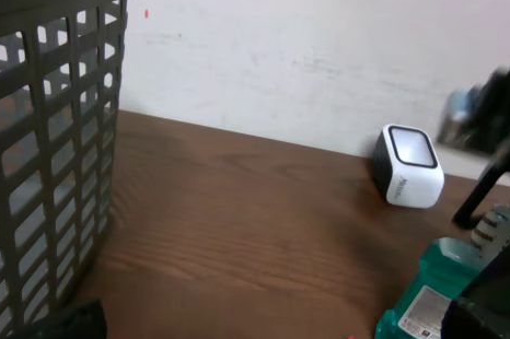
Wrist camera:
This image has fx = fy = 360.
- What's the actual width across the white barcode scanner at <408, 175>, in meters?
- It's about 0.099 m across.
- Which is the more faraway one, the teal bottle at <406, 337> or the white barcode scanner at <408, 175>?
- The white barcode scanner is farther.
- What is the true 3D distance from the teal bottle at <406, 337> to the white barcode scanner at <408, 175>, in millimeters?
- Roughly 276 mm.
